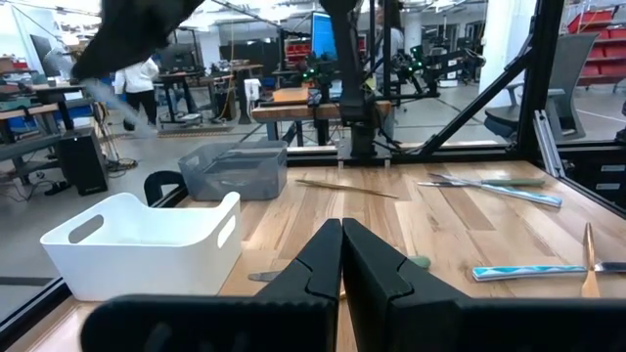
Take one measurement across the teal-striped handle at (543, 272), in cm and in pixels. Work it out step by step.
Physical size ≈ 12.1 cm
Edge pixels: (472, 274), (585, 271)
Size in pixels = sqrt((585 - 472)^2 + (274 - 271)^2) = 113 px
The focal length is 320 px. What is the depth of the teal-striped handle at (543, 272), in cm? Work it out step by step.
Distance from the camera = focal length * physical size / size in pixels = 320 * 12.1 / 113 = 34.3 cm
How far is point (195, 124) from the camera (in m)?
4.785
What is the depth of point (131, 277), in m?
0.333
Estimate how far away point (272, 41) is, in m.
4.170
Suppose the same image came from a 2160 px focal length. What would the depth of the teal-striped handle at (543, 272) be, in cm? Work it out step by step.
Distance from the camera = focal length * physical size / size in pixels = 2160 * 12.1 / 113 = 231.3 cm
